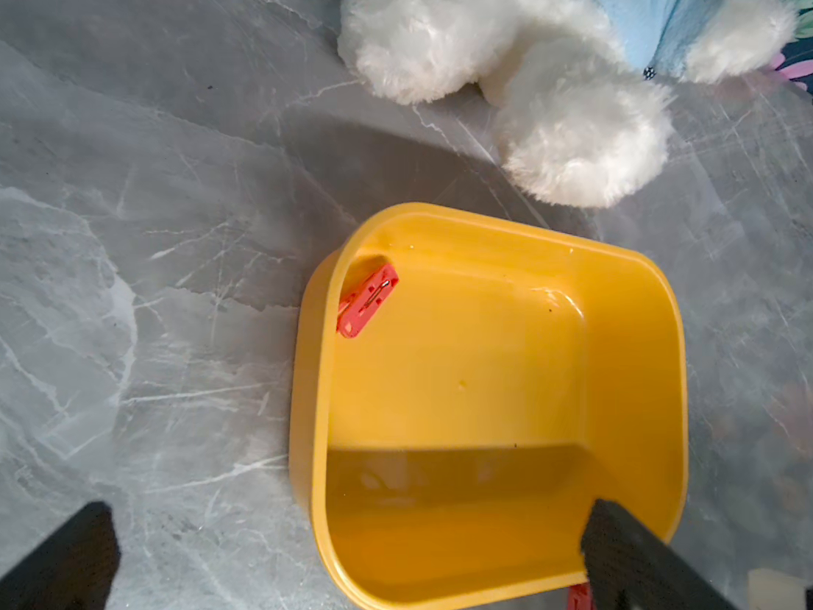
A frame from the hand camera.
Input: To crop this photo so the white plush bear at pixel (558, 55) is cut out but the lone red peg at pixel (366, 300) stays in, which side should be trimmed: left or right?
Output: right
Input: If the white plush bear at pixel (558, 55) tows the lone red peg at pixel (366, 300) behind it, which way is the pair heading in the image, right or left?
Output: right
